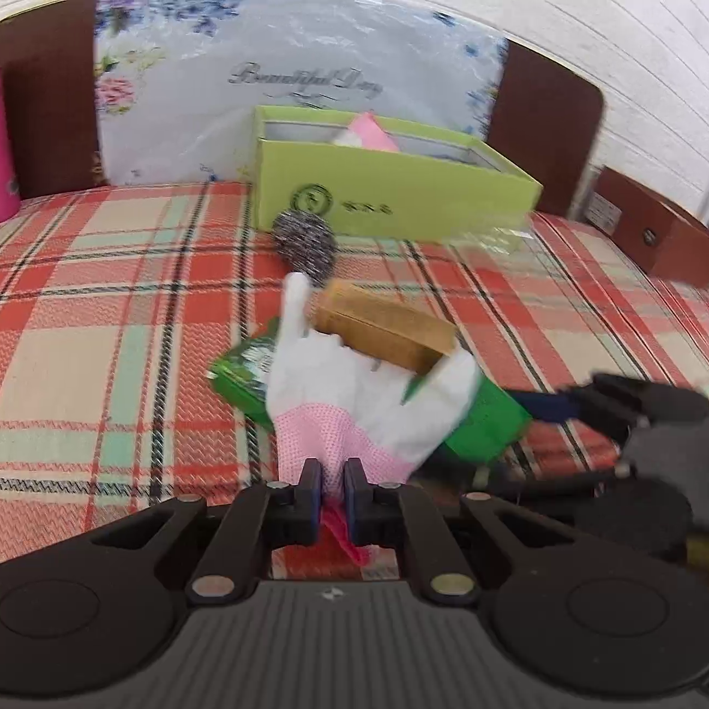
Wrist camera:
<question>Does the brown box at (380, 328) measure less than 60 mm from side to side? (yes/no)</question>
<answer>yes</answer>
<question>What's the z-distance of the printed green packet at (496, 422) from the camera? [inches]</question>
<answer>Roughly 8.2 in.</answer>
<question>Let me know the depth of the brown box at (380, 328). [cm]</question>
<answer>Maybe 22.2 cm.</answer>
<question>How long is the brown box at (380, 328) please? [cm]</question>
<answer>Looks like 7.7 cm.</answer>
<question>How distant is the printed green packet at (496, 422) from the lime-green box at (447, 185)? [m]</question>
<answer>They're about 0.233 m apart.</answer>
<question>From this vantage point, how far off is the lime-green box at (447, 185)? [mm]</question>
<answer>It's roughly 332 mm from the lens.</answer>
